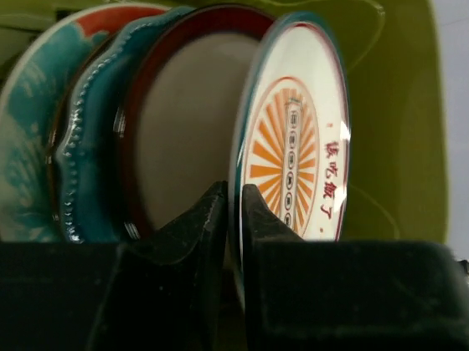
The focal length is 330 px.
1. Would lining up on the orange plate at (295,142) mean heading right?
Yes
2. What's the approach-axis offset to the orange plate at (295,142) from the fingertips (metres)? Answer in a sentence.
The orange plate at (295,142) lies ahead of the gripper tips, along the gripper axis, by 0.055 m.
